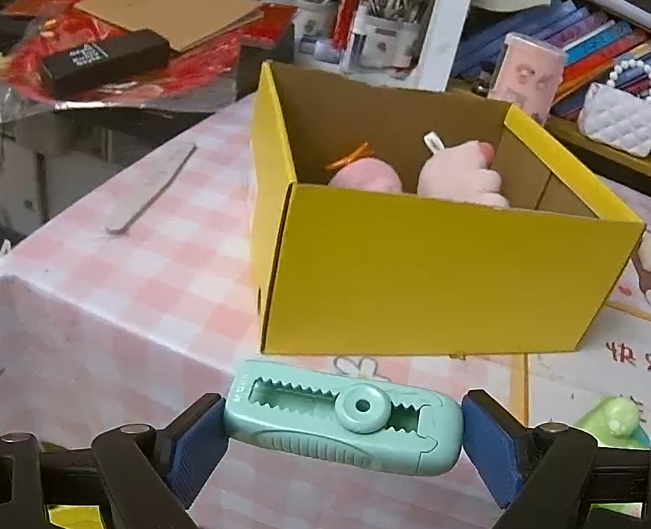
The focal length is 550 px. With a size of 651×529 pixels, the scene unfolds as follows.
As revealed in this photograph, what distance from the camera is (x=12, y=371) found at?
389 mm

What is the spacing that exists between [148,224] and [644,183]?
0.748m

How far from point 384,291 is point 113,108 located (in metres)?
0.429

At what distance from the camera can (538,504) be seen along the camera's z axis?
71 mm

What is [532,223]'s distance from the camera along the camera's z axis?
297 mm

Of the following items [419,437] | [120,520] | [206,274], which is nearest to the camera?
[120,520]

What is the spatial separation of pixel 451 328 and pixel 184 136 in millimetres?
359

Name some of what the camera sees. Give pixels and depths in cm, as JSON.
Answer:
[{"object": "mint-green correction tape dispenser", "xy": [342, 415], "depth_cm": 13.0}, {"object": "pink checked tablecloth", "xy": [104, 306], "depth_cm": 33.2}, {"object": "open yellow cardboard box", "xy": [435, 269], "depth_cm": 30.7}]

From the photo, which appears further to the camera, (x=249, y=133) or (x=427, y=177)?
(x=249, y=133)

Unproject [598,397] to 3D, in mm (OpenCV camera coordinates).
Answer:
(196, 96, 350)

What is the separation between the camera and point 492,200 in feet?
1.421

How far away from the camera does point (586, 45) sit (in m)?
0.734

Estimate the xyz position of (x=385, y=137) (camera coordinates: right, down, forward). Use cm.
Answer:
(5.3, -11.4, 47.9)

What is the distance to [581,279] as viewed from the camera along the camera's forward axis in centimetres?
33.5

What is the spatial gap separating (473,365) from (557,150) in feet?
0.635

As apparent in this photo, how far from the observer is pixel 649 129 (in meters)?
0.713

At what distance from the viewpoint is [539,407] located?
333mm

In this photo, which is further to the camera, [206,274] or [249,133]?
[249,133]
